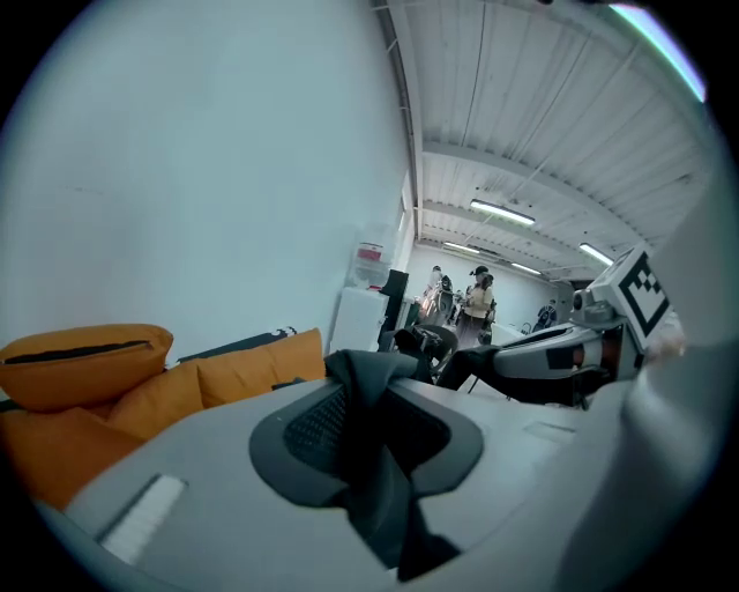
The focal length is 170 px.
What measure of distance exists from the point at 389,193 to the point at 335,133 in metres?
1.201

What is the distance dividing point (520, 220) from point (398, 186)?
2260mm

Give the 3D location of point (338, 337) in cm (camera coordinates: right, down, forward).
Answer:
(-19.0, 30.3, 118.5)

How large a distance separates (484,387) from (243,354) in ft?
8.399

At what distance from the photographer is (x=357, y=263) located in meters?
1.177

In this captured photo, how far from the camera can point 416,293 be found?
17.298ft

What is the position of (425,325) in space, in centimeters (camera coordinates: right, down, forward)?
(54.0, 29.0, 152.4)

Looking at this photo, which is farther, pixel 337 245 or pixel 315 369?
pixel 337 245

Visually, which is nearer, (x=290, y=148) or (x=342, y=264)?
(x=290, y=148)

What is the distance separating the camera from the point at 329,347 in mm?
1266

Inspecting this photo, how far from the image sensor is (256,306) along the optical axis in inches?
22.90

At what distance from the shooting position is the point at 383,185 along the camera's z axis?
1.523m

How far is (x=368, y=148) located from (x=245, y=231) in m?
1.089

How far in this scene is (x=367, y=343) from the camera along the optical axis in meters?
1.138

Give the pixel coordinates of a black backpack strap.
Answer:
(373, 446)

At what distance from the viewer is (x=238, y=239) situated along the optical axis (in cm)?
44.8

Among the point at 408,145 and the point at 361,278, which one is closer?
the point at 361,278

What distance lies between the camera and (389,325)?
144.2 cm
